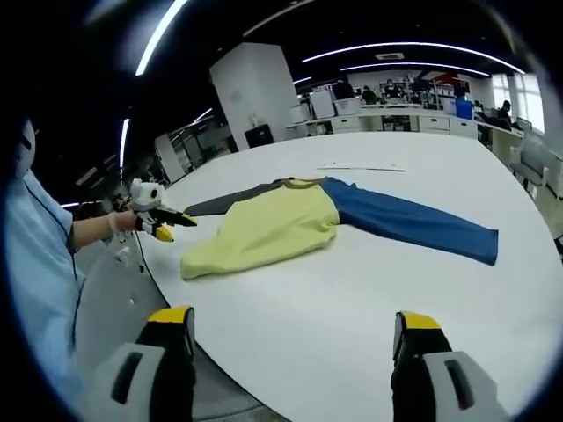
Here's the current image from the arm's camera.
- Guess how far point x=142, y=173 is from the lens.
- About 3.97 meters.
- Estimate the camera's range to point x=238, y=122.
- About 2.81 meters.
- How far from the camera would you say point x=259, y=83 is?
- About 2.31 meters.
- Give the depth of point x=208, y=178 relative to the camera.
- About 1.04 meters.
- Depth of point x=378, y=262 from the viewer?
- About 0.22 meters.
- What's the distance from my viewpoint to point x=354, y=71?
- About 4.02 meters.
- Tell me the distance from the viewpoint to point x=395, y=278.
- About 0.19 meters.
